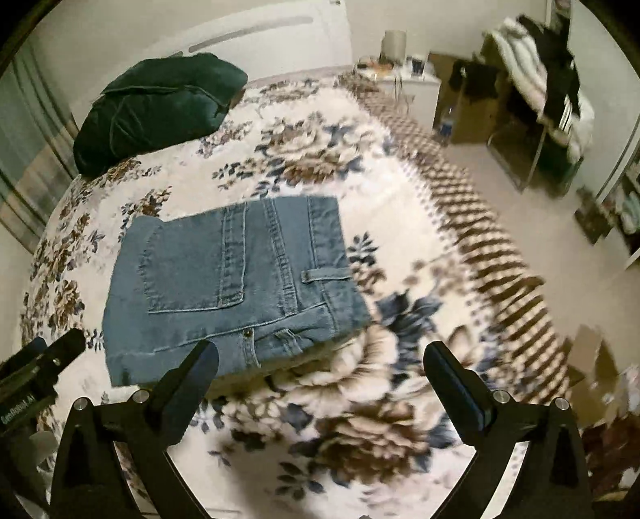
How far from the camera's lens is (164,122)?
868 mm

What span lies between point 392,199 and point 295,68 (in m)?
1.453

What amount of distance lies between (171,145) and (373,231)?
1.014m

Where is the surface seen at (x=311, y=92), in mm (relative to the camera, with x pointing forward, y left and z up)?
(1058, 44, 851)

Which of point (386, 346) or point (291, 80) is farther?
point (291, 80)

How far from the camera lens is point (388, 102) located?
95.6 cm

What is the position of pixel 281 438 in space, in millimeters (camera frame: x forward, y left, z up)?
(346, 68, -308)

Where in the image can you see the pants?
(237, 288)

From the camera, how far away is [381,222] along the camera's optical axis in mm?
567

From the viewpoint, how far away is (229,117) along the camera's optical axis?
0.981 metres

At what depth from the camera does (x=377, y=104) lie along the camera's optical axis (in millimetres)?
940

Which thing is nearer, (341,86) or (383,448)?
(383,448)

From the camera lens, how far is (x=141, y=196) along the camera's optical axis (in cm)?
71.7

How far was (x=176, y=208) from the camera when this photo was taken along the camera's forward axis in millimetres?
656

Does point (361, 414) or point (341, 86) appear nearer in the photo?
point (361, 414)

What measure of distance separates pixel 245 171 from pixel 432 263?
59.2cm

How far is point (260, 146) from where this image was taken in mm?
791

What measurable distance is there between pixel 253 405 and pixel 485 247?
611mm
